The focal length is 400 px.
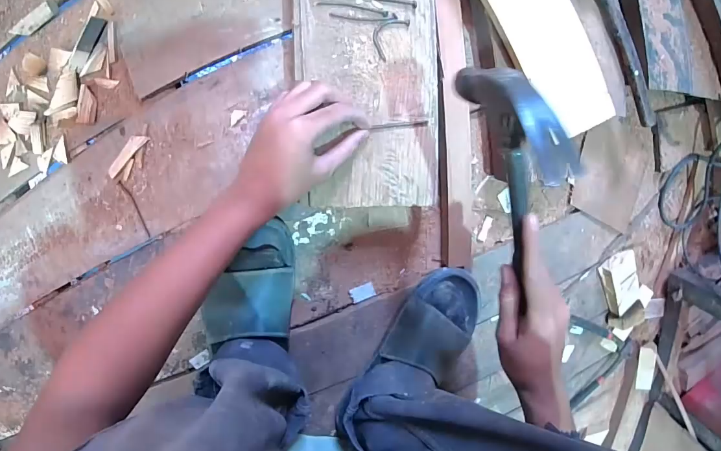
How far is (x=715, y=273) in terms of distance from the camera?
1.879ft

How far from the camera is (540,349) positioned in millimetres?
292

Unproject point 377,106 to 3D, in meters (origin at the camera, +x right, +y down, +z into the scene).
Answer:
(0.018, -0.118, 0.380)

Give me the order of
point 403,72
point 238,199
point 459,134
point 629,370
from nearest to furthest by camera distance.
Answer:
point 238,199 < point 403,72 < point 459,134 < point 629,370

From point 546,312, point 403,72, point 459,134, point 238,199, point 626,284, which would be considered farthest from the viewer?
point 626,284

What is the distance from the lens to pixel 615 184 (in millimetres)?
525

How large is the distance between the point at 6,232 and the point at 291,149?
1.420ft

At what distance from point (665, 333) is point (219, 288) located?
2.667 ft

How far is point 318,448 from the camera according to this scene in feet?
1.71

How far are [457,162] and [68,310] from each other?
53.4cm

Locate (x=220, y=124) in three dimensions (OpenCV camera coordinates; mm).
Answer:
(-153, -115, 413)

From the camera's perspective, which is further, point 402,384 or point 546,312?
point 402,384

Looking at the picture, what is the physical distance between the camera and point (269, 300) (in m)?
0.42

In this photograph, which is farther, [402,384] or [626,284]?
[626,284]

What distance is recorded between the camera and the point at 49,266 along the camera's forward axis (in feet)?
1.32

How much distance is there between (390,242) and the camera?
48.8 cm

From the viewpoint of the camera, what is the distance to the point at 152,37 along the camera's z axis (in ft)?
1.23

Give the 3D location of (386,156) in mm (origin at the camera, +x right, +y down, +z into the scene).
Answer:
(26, -70, 394)

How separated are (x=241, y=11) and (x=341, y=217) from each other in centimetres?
27.0

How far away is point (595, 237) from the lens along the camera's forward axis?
1.796 feet

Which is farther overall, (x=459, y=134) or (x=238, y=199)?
(x=459, y=134)

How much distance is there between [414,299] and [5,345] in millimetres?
629

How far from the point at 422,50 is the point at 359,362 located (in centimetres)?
39.9
